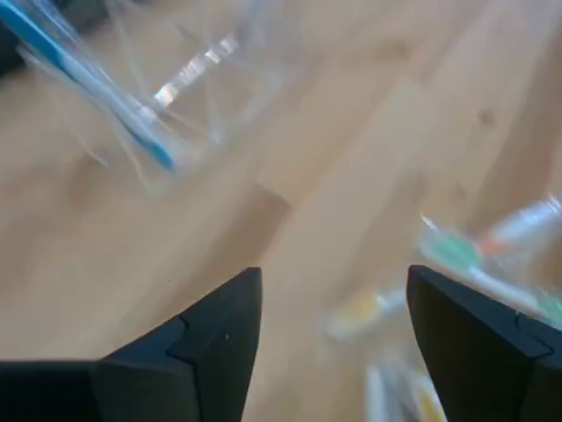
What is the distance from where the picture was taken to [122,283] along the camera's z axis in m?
0.208

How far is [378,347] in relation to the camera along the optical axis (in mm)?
194

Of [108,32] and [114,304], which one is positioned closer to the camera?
[114,304]

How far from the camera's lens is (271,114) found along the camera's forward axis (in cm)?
26.8

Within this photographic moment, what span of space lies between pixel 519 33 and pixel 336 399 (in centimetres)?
34.0

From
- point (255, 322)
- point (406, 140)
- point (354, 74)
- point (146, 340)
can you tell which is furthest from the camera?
point (354, 74)

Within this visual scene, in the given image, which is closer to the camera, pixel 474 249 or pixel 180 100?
pixel 474 249

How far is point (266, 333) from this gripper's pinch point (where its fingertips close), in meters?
0.101

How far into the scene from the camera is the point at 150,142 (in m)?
0.225

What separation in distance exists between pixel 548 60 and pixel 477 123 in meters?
0.111

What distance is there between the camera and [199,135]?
257 mm

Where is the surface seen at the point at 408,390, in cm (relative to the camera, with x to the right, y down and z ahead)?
(6.4, 9.0, 18.4)

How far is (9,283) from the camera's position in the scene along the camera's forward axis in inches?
8.14

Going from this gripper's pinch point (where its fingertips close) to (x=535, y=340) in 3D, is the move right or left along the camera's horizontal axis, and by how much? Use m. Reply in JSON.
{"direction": "right", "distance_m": 0.026}

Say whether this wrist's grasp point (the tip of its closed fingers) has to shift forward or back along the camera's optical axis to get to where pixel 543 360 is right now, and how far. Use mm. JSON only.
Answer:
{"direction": "back", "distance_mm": 54}

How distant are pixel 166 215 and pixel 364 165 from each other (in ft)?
0.422

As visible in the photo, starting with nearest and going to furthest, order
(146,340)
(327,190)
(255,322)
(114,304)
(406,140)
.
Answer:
1. (146,340)
2. (255,322)
3. (114,304)
4. (327,190)
5. (406,140)

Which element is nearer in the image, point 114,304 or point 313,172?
point 114,304

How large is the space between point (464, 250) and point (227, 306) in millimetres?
187

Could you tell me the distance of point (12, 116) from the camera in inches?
10.22

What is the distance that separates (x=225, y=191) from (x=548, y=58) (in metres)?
0.297

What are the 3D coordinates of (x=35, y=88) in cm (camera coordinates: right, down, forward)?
(-17.0, -8.5, 27.2)

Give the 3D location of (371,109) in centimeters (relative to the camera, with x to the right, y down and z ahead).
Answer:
(6.6, -7.4, 27.3)

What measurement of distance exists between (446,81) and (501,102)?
1.76 inches

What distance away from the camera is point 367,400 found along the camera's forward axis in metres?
0.182

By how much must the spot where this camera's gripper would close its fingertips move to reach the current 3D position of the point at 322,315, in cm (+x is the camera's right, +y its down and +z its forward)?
(0.5, 3.6, 9.3)

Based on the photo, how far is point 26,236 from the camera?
0.219 m
